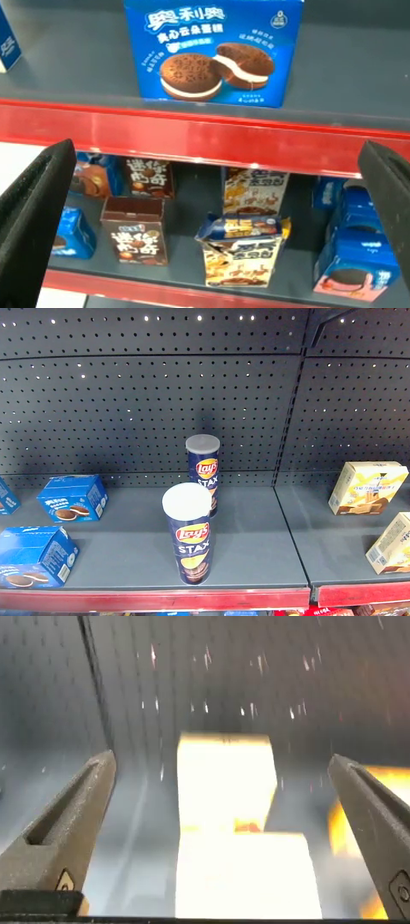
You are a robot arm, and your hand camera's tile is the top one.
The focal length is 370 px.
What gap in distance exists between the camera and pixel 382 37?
1.077 ft

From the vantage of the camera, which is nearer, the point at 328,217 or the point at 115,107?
the point at 115,107

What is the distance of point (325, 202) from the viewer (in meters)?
0.668

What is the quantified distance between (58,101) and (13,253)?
8.71 inches

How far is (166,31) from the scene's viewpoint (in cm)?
23.2

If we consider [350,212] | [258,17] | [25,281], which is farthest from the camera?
[350,212]

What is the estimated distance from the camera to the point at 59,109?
27.7cm

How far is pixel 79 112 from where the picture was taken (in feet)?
0.903

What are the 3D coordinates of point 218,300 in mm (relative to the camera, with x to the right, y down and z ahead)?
(23, 242, 591)

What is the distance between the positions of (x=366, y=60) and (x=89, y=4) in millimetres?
276

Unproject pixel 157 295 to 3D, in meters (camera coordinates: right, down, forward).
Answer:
(-0.081, 0.242, 0.609)

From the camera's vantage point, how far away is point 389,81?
287 millimetres

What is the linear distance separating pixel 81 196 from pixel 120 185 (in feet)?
0.266

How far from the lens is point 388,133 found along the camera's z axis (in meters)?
0.241

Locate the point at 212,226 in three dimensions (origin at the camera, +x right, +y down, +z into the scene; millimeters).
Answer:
(9, 102, 504)

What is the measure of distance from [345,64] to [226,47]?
0.120 m

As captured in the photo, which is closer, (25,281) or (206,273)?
(25,281)

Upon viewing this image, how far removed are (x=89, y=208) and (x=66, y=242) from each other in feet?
0.318

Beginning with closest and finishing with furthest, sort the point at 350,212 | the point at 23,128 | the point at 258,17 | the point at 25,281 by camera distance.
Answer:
the point at 25,281 → the point at 258,17 → the point at 23,128 → the point at 350,212

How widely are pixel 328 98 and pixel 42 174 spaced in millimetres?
223

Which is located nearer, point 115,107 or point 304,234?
point 115,107

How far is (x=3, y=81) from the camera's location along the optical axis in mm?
303

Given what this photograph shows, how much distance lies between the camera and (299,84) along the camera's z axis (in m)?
0.284
